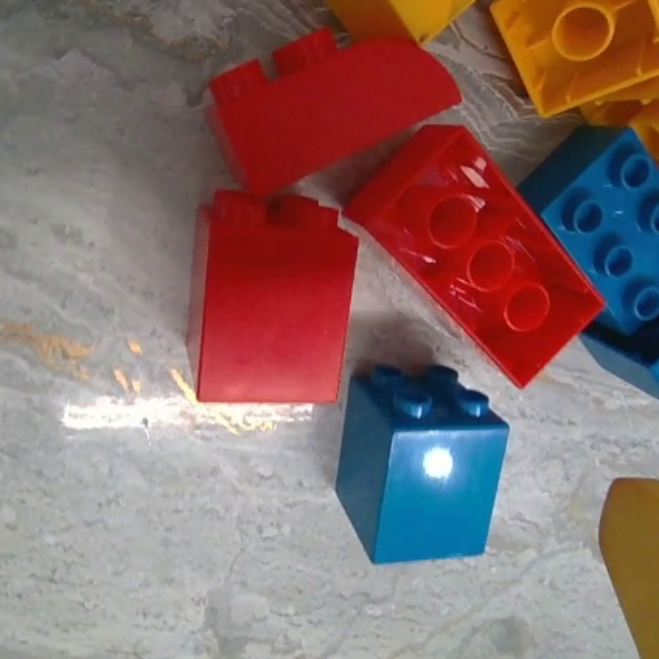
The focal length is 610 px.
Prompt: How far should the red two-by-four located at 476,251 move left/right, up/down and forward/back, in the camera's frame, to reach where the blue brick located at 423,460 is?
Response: 1.2 centimeters left; 5.1 centimeters down; 0.1 centimeters forward

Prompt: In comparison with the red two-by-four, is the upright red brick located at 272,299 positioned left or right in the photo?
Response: left

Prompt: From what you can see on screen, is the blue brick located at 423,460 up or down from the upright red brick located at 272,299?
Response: down

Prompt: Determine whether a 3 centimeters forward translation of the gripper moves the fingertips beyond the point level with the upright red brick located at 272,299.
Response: no

